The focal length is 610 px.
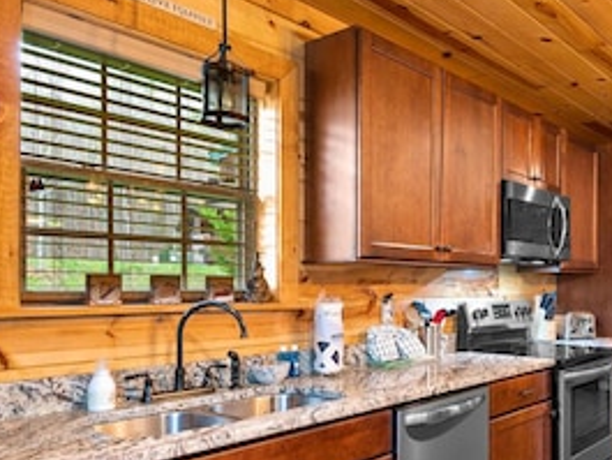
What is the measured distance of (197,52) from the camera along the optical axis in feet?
8.04

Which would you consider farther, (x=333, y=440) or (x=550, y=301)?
(x=550, y=301)

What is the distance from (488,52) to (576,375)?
1.75 metres

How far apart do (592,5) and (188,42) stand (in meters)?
1.63

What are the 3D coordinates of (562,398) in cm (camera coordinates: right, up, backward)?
(130, -85, -285)

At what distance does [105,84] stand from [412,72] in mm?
1239

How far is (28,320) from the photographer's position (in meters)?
2.02

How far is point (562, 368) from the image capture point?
9.46ft

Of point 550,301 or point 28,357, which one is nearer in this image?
point 28,357

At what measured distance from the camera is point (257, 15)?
2643mm

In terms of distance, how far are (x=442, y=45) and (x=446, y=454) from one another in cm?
200

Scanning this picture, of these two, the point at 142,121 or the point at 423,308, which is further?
the point at 423,308

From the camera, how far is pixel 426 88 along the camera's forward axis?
2.83 meters

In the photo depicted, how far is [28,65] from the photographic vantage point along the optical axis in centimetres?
217

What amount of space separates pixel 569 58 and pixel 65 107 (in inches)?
91.6

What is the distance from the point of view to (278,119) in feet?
8.75

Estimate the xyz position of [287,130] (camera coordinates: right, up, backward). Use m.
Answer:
(-0.04, 0.41, -2.68)

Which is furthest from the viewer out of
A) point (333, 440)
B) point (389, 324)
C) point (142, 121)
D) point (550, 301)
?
point (550, 301)

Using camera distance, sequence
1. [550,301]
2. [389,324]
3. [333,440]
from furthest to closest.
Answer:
[550,301]
[389,324]
[333,440]

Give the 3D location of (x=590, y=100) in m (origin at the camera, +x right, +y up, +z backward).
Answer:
(1.82, 0.83, -3.67)

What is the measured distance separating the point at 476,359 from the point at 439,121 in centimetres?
119

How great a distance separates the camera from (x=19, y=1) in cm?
207

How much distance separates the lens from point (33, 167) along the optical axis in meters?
2.16
